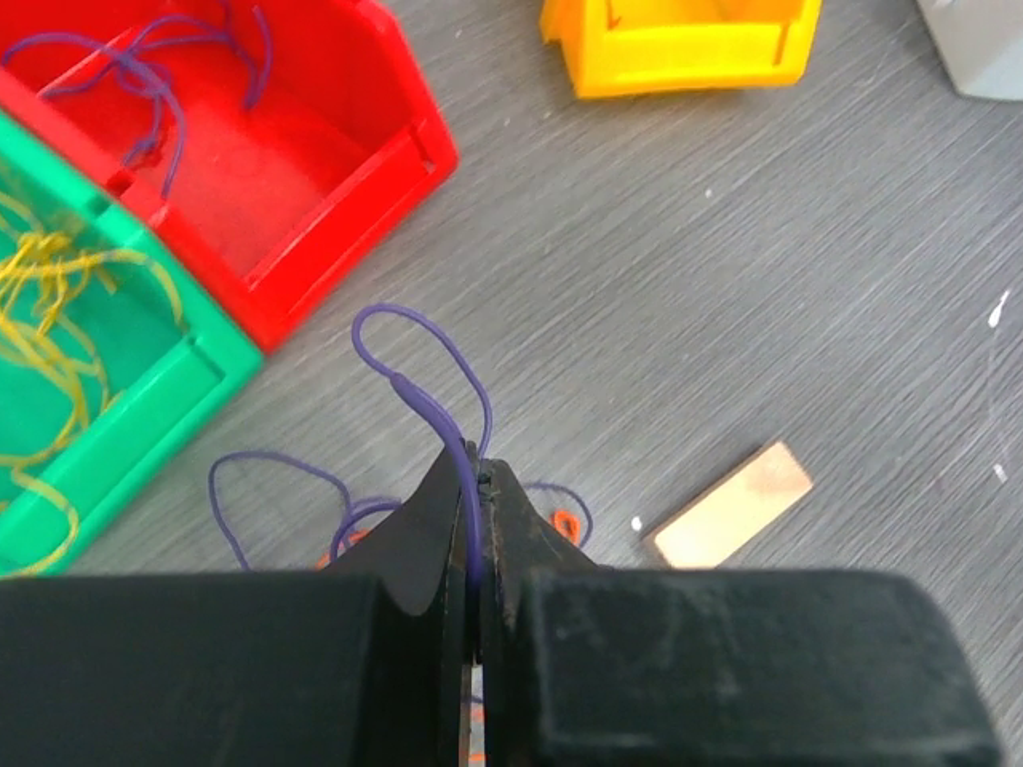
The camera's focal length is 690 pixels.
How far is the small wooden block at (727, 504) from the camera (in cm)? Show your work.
Physical size ≈ 2.5 cm
Opposite edges: (713, 487), (752, 536)
Size in the image = √((752 - 713)² + (536 - 487)²) = 63 px
Distance from the camera = focal length × physical size / size in the image = 690 × 2.5 / 63 = 27.4 cm
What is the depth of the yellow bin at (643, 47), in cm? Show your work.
Physical size ≈ 12.2 cm
Opposite edges: (563, 49), (809, 49)
Size in the image = 809 - 563 = 246 px
Distance from the camera = focal length × physical size / size in the image = 690 × 12.2 / 246 = 34.2 cm
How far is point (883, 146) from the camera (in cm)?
37.8
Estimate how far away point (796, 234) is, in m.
0.352
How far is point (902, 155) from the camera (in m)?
0.379
